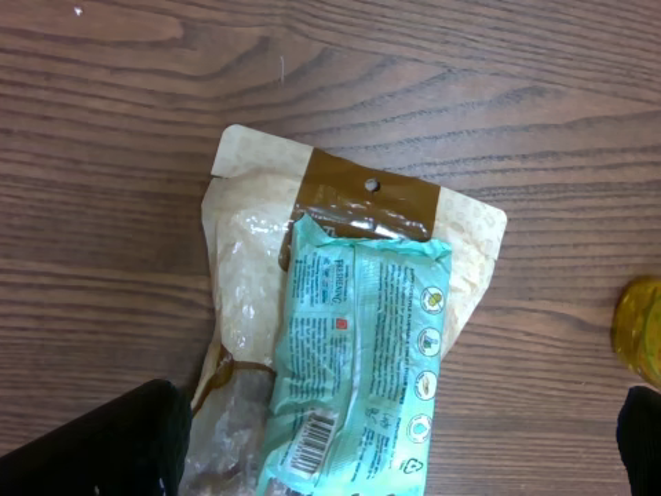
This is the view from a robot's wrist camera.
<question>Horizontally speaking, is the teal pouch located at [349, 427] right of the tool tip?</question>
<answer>No.</answer>
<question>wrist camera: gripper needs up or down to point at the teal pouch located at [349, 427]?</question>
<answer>Down.</answer>
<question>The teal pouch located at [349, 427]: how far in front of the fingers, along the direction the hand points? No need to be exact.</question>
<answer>Approximately 7 cm.</answer>
